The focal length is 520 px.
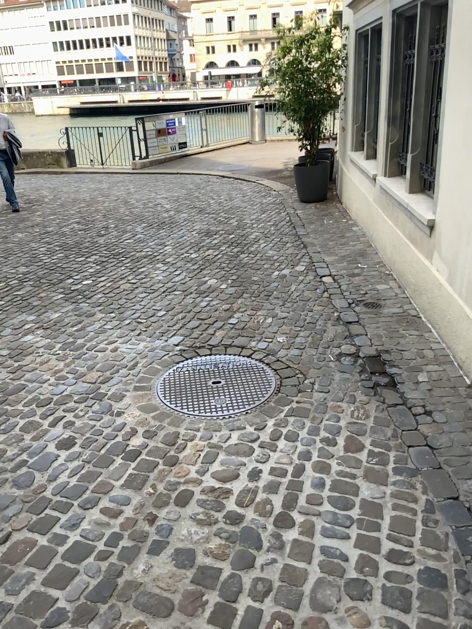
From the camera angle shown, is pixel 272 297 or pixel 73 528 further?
pixel 272 297

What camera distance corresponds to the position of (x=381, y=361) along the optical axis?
10.5 feet

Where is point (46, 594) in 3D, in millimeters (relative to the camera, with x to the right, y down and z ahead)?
(-621, 947, 1723)

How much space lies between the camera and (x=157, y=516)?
204cm

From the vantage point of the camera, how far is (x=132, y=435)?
2.57 metres

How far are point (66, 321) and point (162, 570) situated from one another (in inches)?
99.0

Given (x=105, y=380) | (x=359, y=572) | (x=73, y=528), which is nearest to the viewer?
(x=359, y=572)

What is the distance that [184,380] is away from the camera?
306cm

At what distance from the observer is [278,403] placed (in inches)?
111

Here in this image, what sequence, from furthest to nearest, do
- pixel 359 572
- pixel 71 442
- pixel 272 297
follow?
pixel 272 297
pixel 71 442
pixel 359 572

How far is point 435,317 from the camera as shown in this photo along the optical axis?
3494 millimetres

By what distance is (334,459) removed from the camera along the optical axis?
234 centimetres

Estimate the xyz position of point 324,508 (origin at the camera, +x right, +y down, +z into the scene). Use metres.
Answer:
(0.35, 0.79, 2.06)

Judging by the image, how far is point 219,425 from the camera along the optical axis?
8.65ft

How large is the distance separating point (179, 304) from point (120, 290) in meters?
0.67

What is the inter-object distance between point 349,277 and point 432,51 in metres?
1.91

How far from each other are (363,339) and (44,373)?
2.07 m

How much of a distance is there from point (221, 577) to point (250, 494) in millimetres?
428

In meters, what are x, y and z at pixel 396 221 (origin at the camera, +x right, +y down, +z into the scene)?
(1.38, -0.74, 4.50)

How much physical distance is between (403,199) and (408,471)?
2.87m

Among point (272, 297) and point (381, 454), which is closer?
point (381, 454)

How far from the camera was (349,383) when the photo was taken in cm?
297
